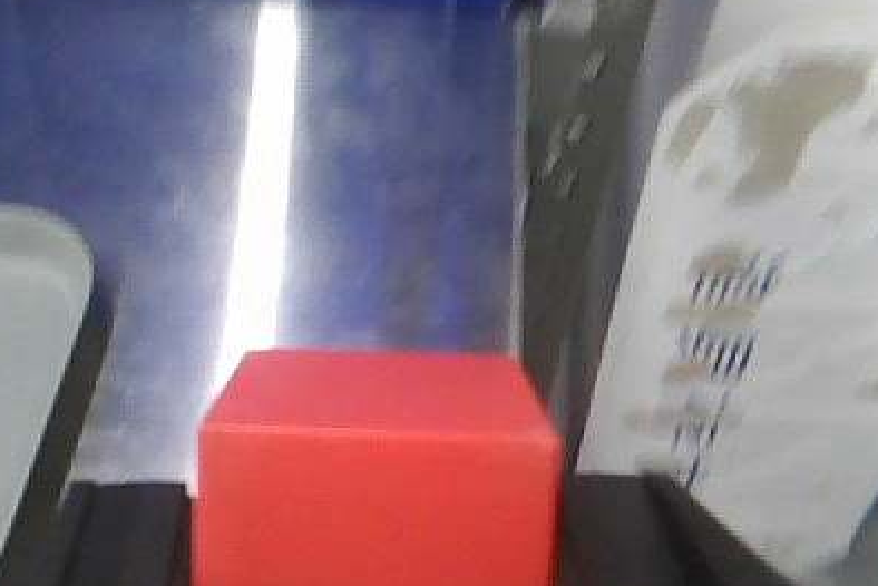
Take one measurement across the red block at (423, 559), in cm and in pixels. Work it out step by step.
Actual span: about 3.3 cm
Edges: (194, 547), (548, 566)
Span in the image = sqrt((548 - 194)^2 + (566 - 547)^2) = 355 px
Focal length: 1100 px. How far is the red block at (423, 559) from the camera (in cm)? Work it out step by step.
Distance from the camera = focal length * actual span / span in the image = 1100 * 3.3 / 355 = 10.2 cm
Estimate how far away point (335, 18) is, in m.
0.445
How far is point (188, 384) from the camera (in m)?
0.336
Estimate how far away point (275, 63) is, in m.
0.428
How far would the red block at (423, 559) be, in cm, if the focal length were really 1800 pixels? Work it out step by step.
Distance from the camera = focal length * actual span / span in the image = 1800 * 3.3 / 355 = 16.7 cm
